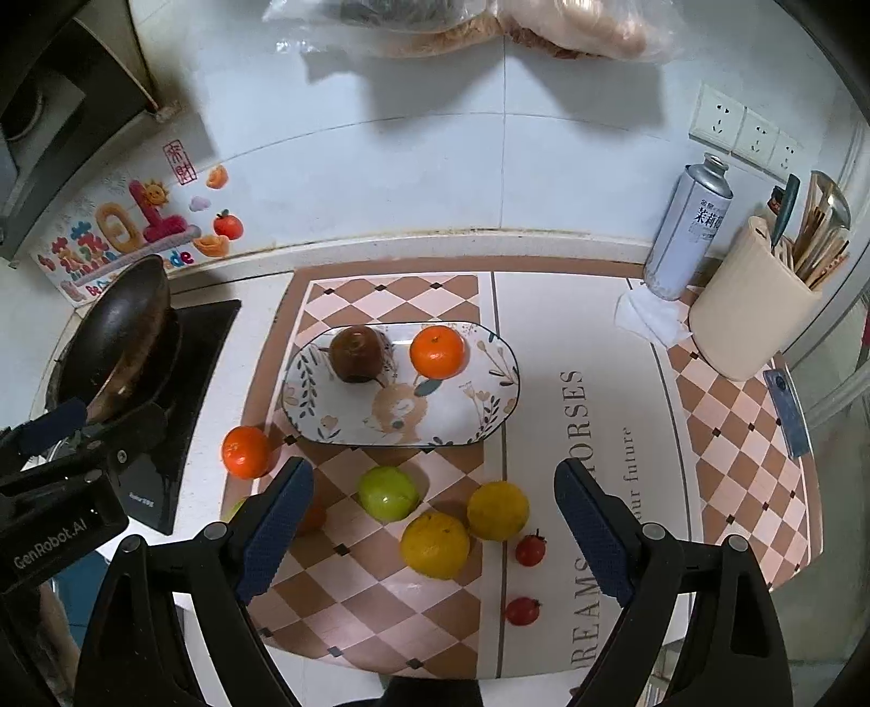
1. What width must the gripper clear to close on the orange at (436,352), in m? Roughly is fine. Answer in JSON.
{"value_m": 0.06}
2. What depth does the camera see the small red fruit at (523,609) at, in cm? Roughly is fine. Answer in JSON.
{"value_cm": 24}
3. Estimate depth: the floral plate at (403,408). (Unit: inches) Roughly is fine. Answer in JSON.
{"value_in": 15}
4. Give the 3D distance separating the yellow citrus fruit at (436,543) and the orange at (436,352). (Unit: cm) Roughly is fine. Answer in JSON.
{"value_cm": 19}
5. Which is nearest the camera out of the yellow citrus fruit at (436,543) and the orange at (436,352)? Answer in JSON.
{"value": "yellow citrus fruit"}
